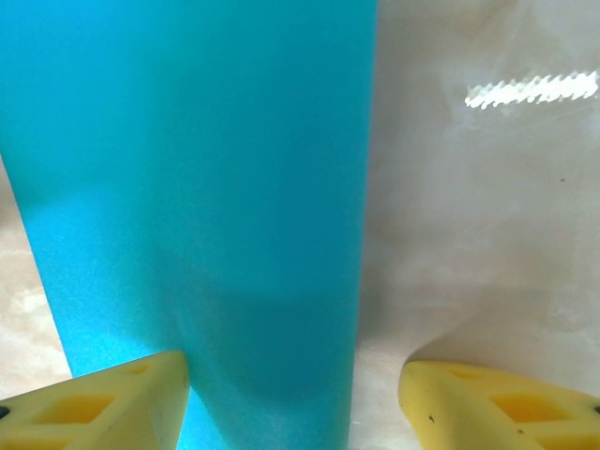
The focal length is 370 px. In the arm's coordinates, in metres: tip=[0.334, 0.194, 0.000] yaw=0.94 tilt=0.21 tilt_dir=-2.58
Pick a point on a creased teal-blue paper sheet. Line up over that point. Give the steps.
Creased teal-blue paper sheet: pixel (184, 140)
Spot straight below the gripper: (302, 368)
Offset right in the picture ≈ -0.020 m
Offset up in the picture ≈ 0.057 m
Picture right, in the arm's axes = (cos(yaw), sin(yaw)) = (cos(0.94), sin(0.94)) = (0.590, 0.808)
Picture up, in the arm's axes = (-sin(yaw), cos(yaw)) = (-0.808, 0.590)
Move = offset right * picture right + offset up * picture up = -0.020 * (0.590, 0.808) + 0.057 * (-0.808, 0.590) = (-0.058, 0.017) m
Target = tip + move = (0.334, 0.194) + (-0.058, 0.017) = (0.276, 0.211) m
Distance to move = sqrt((-0.058)^2 + 0.017^2) = 0.060 m
Already lined up (within 0.02 m)? 0.060 >= 0.02, so no
